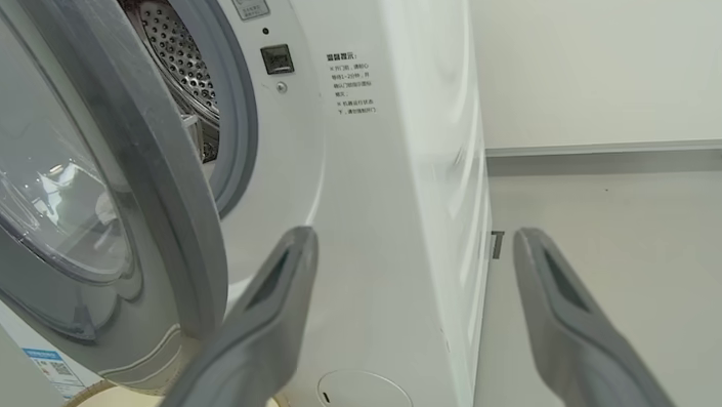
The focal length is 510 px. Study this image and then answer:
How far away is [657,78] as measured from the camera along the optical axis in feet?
2.797

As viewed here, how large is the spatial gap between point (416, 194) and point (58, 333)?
1.243 feet

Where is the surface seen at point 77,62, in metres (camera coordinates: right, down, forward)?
(-0.121, -0.060, 0.227)

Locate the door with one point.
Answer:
(48, 136)

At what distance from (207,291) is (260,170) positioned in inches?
6.56

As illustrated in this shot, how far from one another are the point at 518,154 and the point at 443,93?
576 millimetres

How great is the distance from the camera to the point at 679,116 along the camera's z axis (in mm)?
878

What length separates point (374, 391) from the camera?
54.5 centimetres

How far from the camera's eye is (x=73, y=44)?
0.739 ft

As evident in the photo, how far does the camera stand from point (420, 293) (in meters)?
0.453

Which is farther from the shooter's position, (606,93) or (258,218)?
(606,93)

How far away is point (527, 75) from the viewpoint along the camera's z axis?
35.84 inches

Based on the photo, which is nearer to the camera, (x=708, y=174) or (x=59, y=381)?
(x=59, y=381)

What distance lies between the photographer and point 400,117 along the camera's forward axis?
36.9 centimetres

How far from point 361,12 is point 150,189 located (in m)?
0.176

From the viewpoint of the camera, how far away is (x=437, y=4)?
469mm

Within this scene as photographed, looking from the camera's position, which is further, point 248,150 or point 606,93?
point 606,93

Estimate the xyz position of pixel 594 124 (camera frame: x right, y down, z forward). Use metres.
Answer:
(0.432, -0.148, 0.927)
